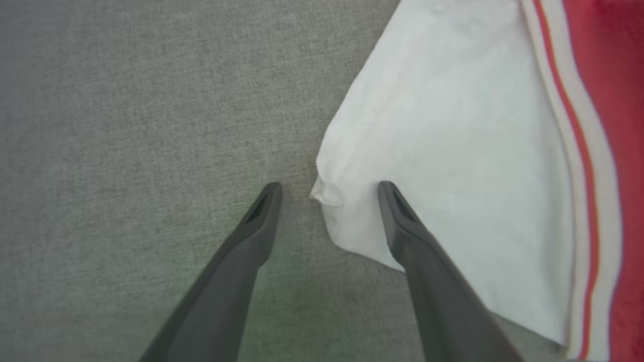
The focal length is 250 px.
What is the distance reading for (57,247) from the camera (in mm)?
102

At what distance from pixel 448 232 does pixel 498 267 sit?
0.024 m

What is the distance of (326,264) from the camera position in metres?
0.098

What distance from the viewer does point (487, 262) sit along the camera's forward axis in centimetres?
9.5

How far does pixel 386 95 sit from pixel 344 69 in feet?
0.073

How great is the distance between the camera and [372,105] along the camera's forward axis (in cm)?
10.3

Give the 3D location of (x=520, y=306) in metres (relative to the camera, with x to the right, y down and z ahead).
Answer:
(0.079, 0.053, 0.093)

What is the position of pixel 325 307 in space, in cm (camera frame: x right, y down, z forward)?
(0.2, 5.3, 9.6)

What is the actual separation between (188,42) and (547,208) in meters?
0.175

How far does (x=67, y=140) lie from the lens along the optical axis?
0.109 m

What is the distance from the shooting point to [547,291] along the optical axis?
9.3 centimetres

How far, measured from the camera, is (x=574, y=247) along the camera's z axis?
0.096 m

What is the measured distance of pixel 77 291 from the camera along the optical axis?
0.100 meters

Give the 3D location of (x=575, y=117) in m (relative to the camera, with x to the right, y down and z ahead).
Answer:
(0.112, -0.024, 0.103)

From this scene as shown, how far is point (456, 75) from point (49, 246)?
0.638 ft

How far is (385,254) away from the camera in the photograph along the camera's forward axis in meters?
0.097

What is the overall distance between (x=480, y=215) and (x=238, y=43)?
0.130 m

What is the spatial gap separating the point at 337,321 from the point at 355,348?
1.2cm
